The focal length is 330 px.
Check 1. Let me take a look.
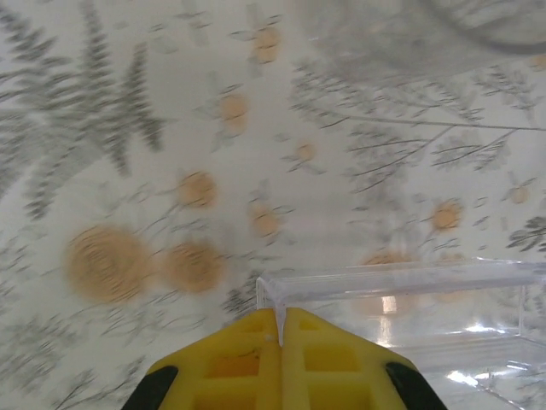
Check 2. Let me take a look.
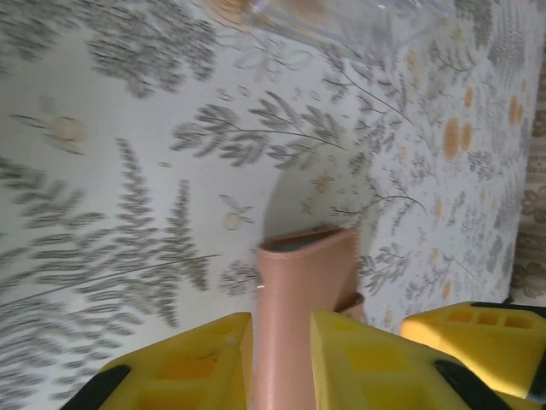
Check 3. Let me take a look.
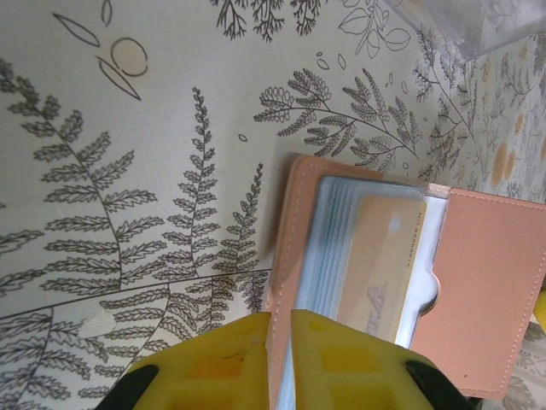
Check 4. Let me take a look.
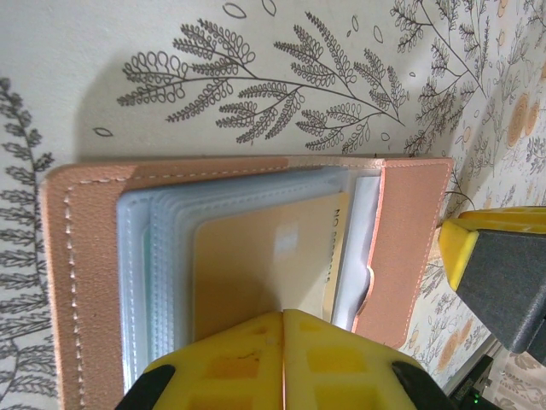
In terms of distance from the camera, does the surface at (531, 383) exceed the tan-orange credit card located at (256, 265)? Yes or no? Yes.
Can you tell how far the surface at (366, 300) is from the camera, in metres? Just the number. 0.134
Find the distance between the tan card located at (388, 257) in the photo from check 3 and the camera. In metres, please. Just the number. 0.119
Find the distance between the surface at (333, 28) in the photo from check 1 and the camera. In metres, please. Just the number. 0.164
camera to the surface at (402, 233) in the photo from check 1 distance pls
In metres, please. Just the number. 0.186
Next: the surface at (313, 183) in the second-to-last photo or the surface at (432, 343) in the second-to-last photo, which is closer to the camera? surface at (313, 183) in the second-to-last photo
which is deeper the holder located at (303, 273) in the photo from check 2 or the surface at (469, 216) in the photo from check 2 surface at (469, 216) in the photo from check 2
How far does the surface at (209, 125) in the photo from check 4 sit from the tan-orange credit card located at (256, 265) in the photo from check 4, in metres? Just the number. 0.036
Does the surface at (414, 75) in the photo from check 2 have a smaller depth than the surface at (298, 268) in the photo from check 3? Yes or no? No.
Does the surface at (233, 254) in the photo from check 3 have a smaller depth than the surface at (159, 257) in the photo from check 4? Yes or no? No.
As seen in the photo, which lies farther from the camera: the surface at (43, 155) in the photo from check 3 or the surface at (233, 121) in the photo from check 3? surface at (233, 121) in the photo from check 3
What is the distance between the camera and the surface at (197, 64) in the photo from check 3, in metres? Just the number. 0.077
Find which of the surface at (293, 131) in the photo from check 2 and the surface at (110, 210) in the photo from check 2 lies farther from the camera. surface at (293, 131) in the photo from check 2
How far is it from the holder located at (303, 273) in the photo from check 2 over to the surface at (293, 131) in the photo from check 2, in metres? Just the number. 0.071
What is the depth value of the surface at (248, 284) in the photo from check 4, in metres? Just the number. 0.085
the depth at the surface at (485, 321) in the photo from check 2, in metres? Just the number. 0.156
